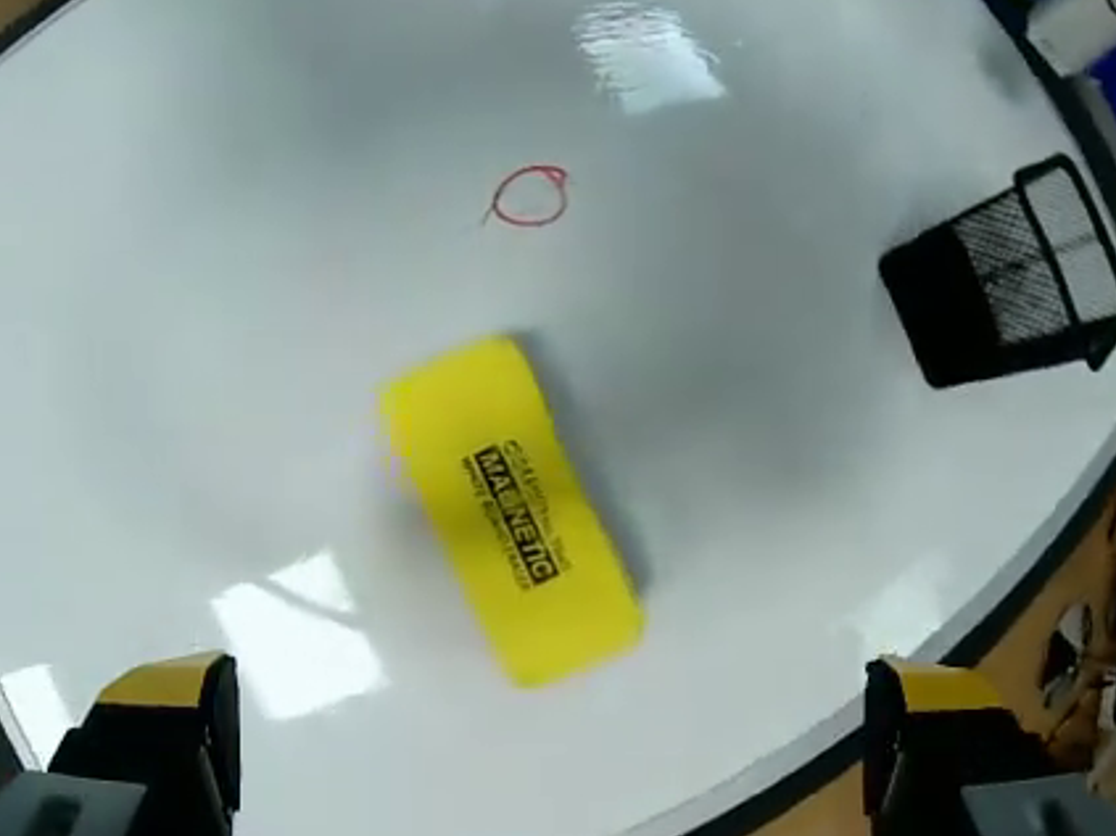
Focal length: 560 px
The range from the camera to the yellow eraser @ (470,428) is 17 centimetres.
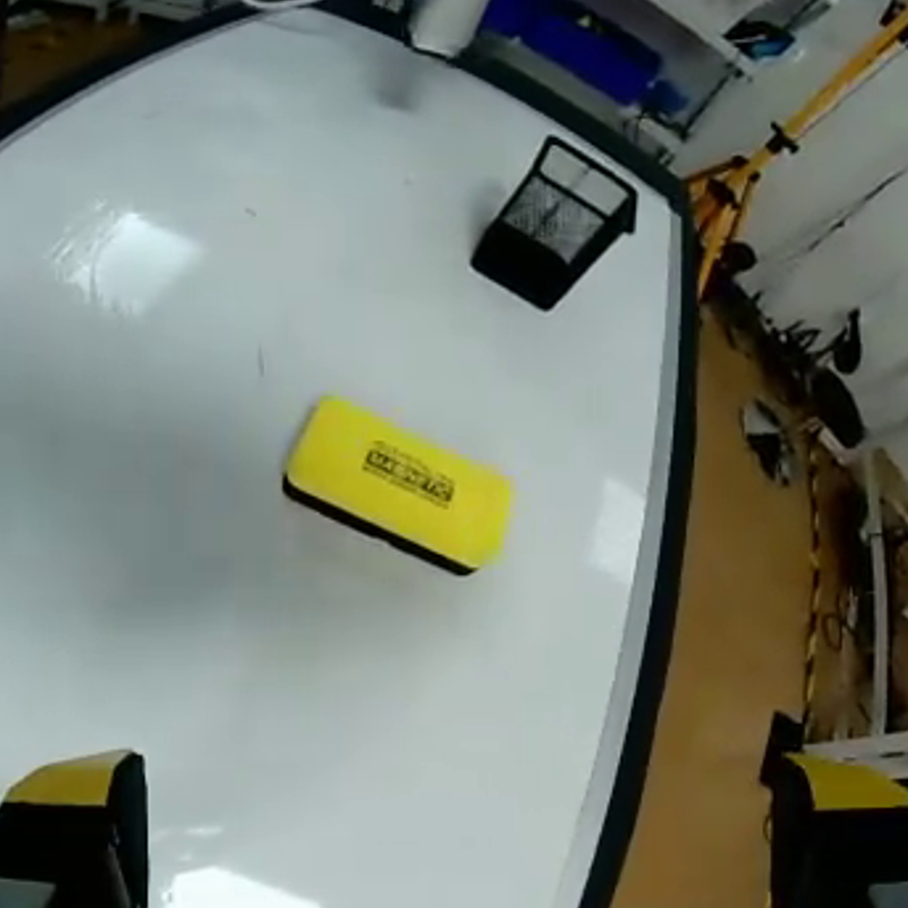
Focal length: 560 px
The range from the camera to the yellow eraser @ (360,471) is 25 centimetres.
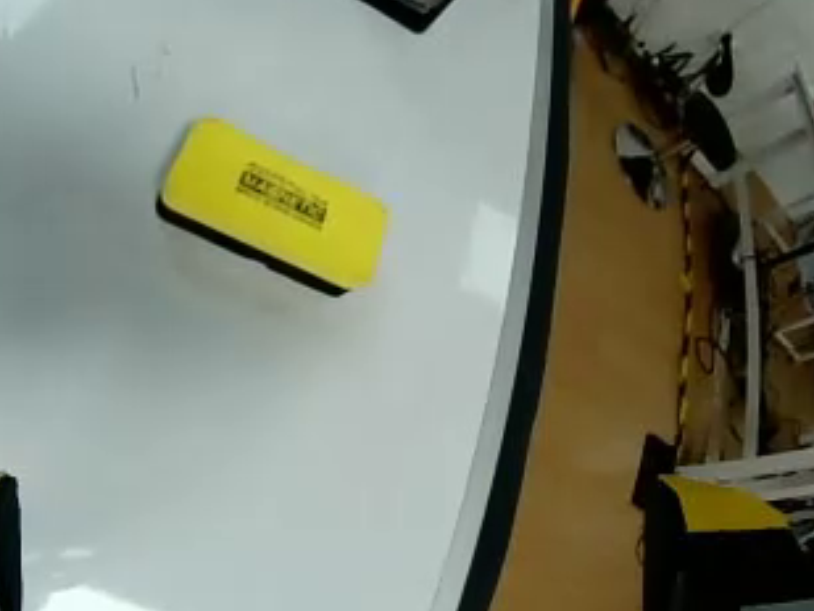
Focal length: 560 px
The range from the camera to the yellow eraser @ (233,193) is 25 centimetres.
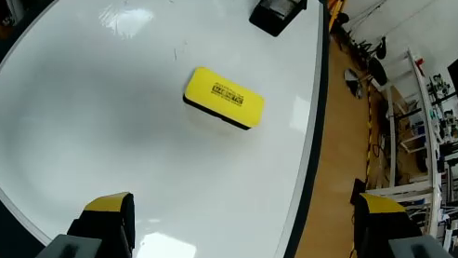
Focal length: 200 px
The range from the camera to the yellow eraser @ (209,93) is 25 centimetres.
